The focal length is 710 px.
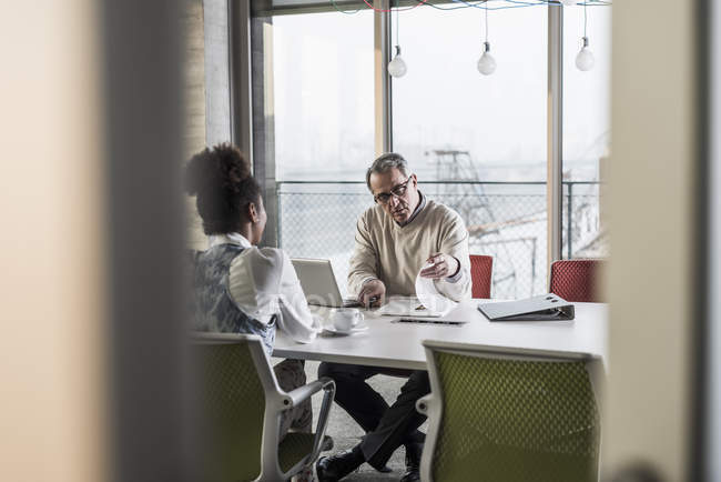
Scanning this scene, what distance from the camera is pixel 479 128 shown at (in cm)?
468

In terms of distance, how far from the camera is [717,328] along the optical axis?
24 centimetres

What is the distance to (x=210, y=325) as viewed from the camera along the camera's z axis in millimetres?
1994

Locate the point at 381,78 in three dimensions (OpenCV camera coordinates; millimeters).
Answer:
(148, -1168, 5070)

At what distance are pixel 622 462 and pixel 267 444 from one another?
1.74m

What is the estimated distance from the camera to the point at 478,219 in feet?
16.1

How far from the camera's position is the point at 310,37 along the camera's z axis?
5211 mm

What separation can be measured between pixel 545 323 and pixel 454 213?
0.79 metres

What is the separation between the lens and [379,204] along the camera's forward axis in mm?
3166

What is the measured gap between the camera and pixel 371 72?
5.13 m

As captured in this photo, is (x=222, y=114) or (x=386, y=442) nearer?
(x=386, y=442)

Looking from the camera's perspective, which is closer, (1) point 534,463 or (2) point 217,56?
(1) point 534,463

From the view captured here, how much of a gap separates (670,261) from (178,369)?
0.57 feet

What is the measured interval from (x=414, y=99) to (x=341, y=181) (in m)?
0.81

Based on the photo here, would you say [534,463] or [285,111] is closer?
[534,463]

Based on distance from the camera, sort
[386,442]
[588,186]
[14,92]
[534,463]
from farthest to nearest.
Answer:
[588,186]
[386,442]
[534,463]
[14,92]

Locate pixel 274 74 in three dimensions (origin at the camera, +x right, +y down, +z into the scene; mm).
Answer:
(-657, -1267, 5391)

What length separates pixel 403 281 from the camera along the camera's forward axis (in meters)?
3.08

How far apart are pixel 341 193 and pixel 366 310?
2.57 meters

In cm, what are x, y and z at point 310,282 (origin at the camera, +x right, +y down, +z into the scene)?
(-19, 16, 271)

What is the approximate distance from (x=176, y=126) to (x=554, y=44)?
184 inches

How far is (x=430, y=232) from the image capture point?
307 cm

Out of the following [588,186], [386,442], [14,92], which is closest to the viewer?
[14,92]
